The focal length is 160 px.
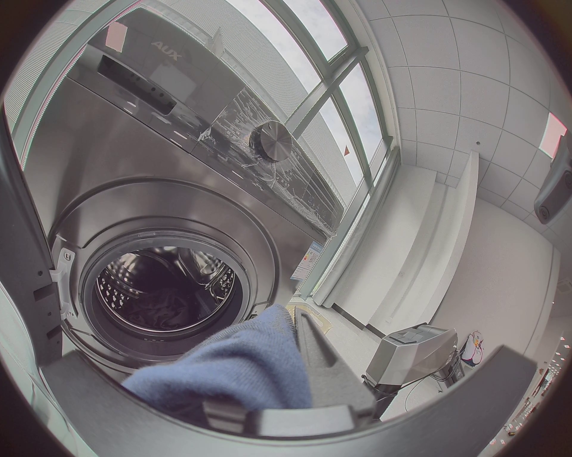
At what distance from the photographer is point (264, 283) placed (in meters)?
0.33

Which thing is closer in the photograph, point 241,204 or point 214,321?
point 241,204

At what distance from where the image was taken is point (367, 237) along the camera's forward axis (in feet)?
7.46

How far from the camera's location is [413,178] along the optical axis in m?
2.18

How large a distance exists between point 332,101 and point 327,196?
4.483ft

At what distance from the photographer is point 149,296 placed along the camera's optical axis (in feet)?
1.04

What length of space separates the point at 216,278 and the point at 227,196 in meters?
0.48

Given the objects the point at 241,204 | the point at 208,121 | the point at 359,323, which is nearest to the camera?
the point at 208,121

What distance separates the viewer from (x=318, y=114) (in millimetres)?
1093

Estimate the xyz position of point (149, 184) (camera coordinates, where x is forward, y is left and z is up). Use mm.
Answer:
(137, 156, 50)

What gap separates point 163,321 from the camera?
295mm

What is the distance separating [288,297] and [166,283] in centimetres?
37.6

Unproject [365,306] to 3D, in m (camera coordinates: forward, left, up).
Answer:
(1.962, -1.165, -1.141)

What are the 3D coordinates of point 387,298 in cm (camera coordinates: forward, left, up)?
(209.8, -164.3, -113.5)

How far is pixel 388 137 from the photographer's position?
2.10 m

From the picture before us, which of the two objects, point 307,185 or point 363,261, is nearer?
point 307,185

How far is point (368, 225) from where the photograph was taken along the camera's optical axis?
6.994 feet

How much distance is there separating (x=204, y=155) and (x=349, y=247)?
212.8 cm

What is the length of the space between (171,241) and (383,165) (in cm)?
292.4

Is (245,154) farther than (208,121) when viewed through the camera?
Yes

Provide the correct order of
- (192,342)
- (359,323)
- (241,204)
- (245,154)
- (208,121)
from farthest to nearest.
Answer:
(359,323), (192,342), (241,204), (245,154), (208,121)

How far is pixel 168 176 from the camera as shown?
14.7 cm

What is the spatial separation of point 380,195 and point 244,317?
8.000 feet
